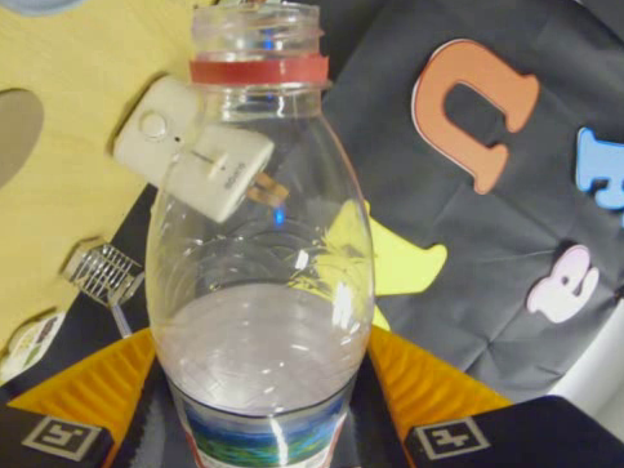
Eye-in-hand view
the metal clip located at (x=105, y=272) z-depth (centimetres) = 56.9
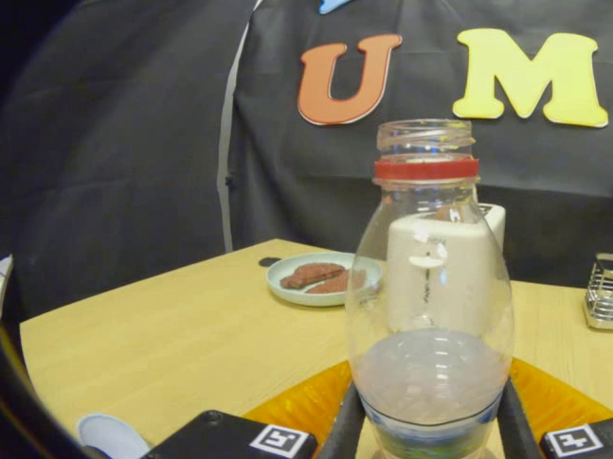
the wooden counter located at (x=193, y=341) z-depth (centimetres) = 42.5
